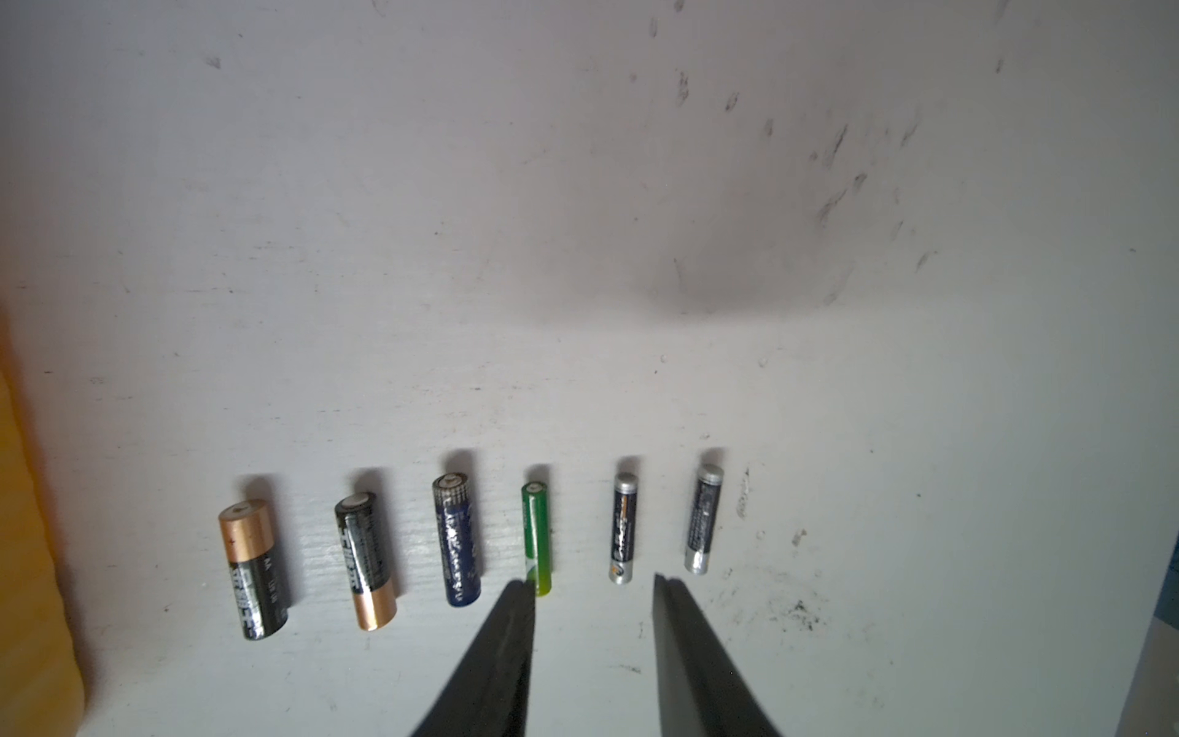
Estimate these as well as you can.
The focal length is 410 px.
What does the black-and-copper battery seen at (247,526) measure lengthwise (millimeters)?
50 millimeters
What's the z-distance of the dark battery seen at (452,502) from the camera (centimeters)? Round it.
15 centimeters
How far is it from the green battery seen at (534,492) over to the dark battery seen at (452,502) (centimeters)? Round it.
3 centimeters
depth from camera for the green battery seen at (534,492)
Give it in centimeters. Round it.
16 centimeters
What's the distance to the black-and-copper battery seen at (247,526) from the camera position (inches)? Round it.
6 inches
